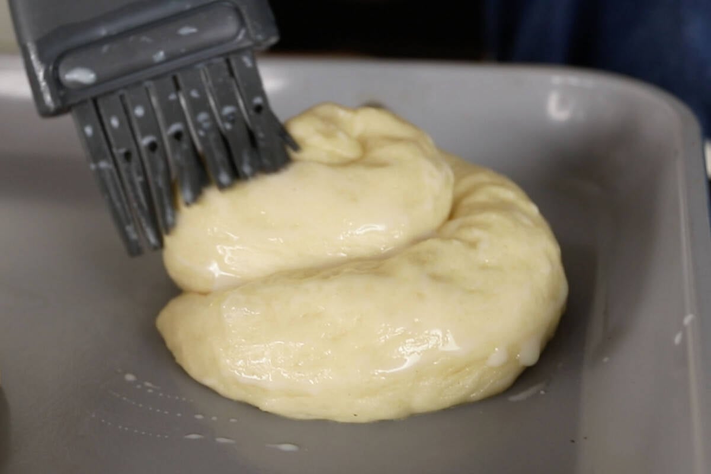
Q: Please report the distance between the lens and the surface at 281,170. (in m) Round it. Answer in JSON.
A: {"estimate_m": 0.35}
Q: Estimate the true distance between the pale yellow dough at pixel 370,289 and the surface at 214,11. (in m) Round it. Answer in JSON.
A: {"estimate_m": 0.09}
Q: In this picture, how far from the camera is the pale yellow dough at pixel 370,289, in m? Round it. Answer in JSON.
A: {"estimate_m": 0.33}
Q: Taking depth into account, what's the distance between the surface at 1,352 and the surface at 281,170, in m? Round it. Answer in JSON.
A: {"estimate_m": 0.10}
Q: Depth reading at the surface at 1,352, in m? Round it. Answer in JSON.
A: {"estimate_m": 0.35}
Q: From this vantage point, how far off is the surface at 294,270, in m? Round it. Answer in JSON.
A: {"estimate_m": 0.34}
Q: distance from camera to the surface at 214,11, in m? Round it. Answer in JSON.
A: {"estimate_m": 0.34}
